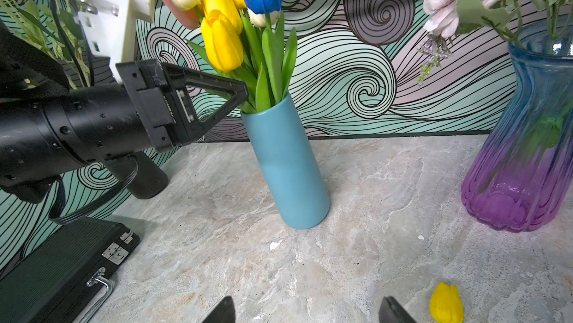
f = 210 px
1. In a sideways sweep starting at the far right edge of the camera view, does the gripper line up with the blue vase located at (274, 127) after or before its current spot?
After.
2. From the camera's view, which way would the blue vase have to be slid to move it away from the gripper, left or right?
Left.
